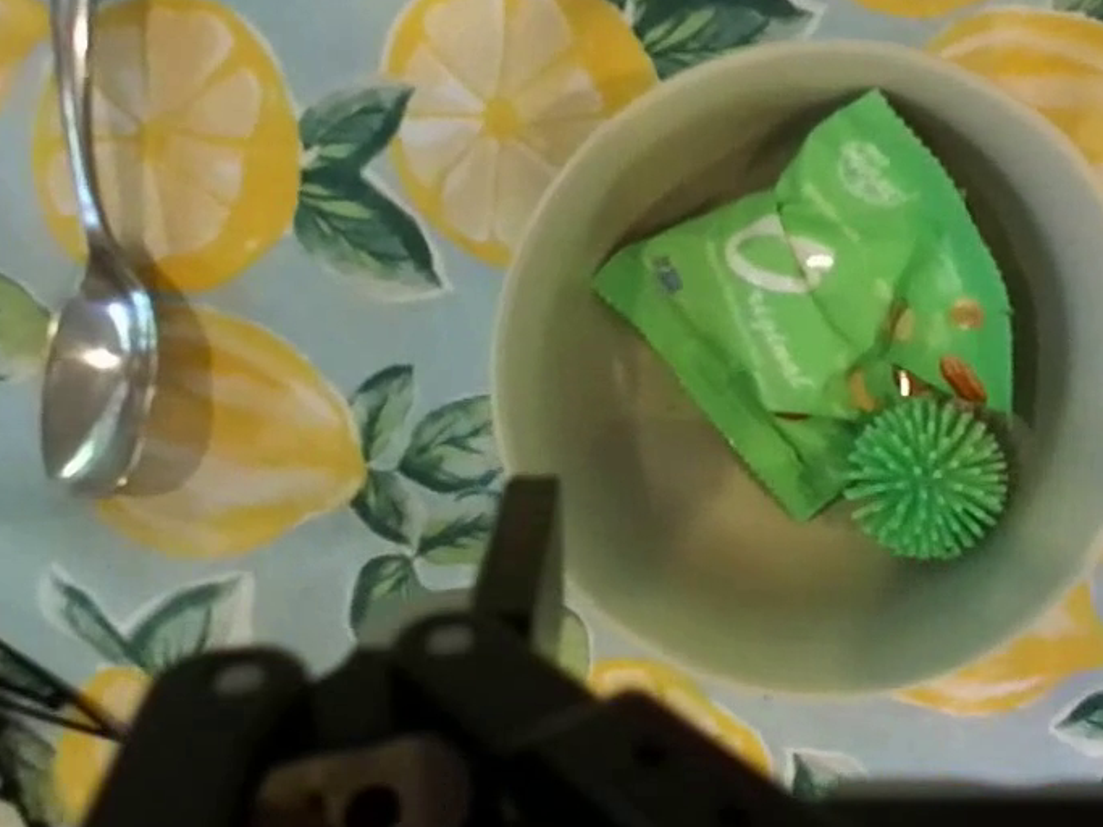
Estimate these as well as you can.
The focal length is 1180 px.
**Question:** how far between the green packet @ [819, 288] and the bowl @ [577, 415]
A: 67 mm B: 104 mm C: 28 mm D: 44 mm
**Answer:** A

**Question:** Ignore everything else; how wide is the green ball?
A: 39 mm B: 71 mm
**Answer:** A

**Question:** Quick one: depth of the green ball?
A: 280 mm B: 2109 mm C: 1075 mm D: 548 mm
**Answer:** A

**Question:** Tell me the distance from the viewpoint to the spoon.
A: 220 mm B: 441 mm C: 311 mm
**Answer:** C

